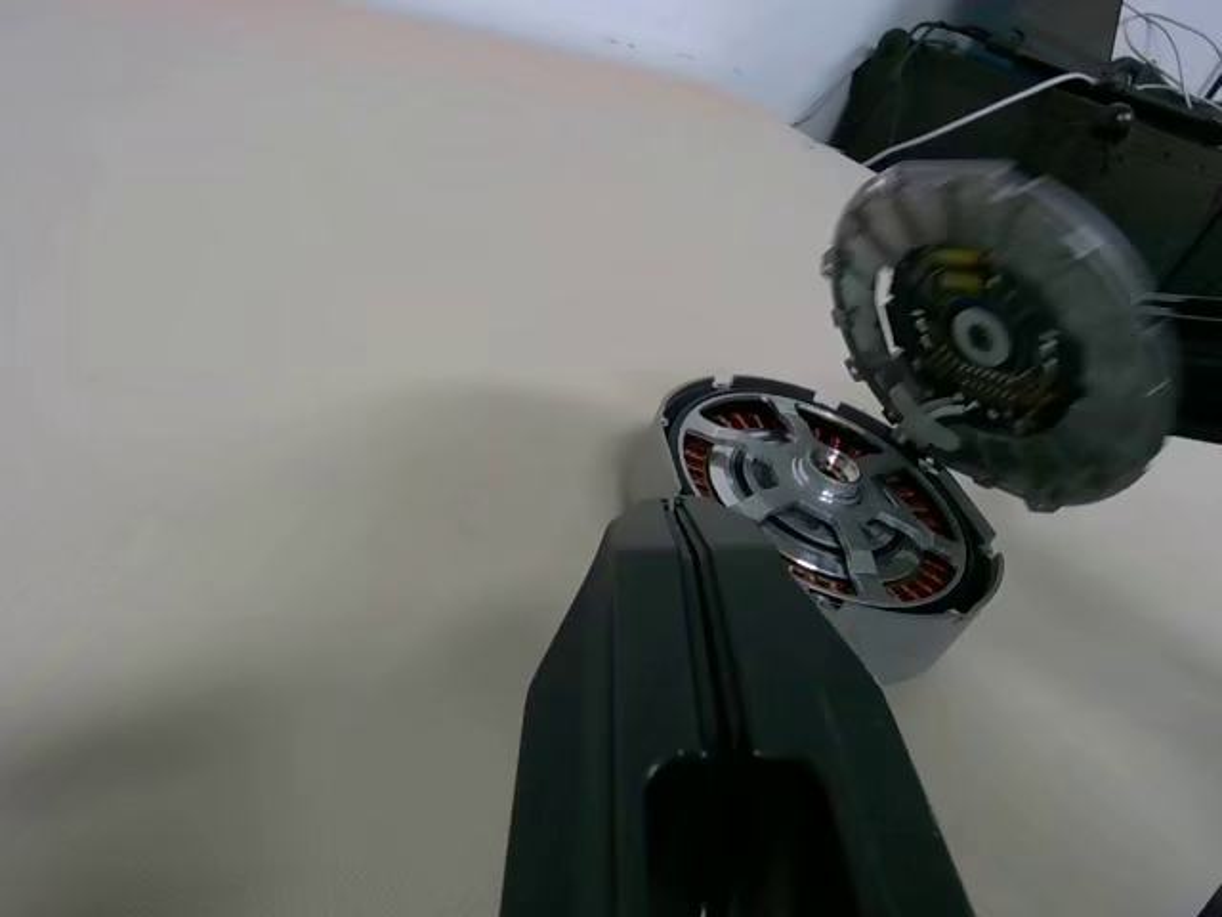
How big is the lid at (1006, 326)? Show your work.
True size ~ 8.5 cm
Edges: (841, 219), (1168, 431)
Apparent size = sqrt((1168 - 841)**2 + (431 - 219)**2) = 390 px
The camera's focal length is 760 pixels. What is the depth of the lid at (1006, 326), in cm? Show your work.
Depth = focal length * true size / apparent size = 760 * 8.5 / 390 = 16.6 cm
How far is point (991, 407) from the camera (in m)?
0.18
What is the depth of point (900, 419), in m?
0.20
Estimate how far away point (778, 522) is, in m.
0.18
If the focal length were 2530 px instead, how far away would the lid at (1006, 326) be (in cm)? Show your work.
Depth = focal length * true size / apparent size = 2530 * 8.5 / 390 = 55.1 cm
